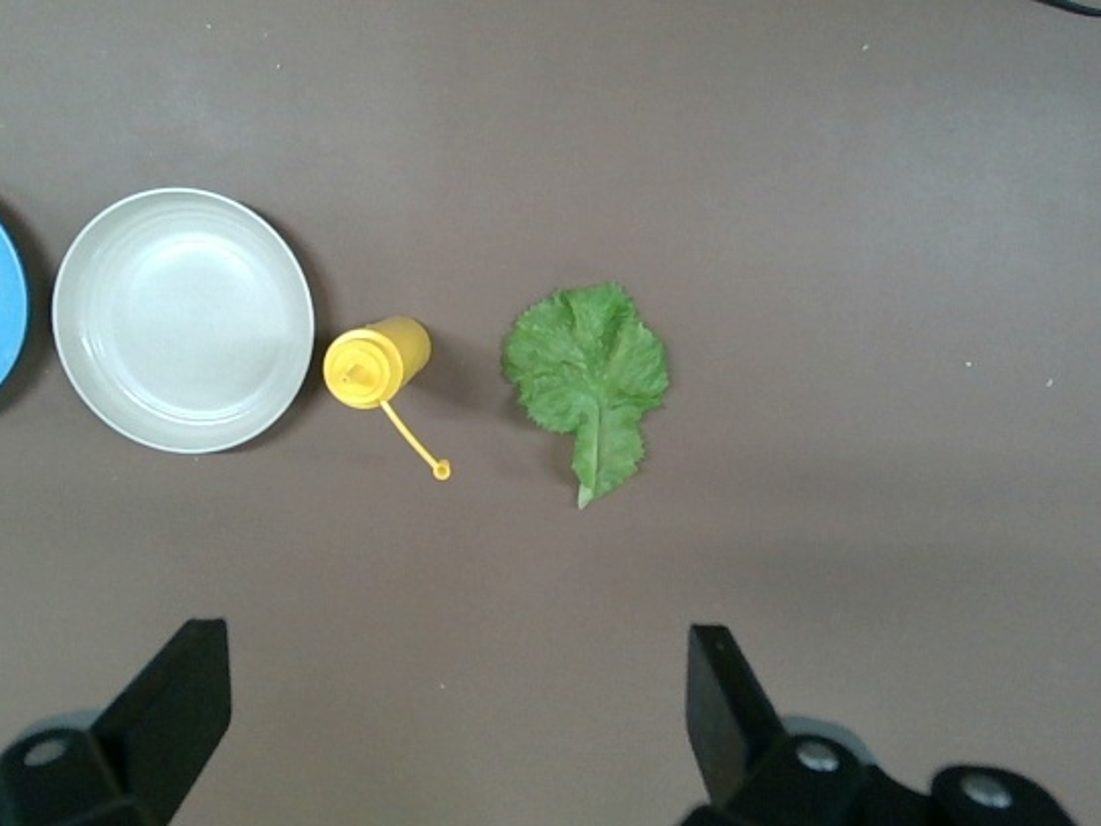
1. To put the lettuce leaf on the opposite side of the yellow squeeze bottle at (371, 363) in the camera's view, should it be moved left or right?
Left
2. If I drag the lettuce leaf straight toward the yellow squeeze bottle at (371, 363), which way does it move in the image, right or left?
Left
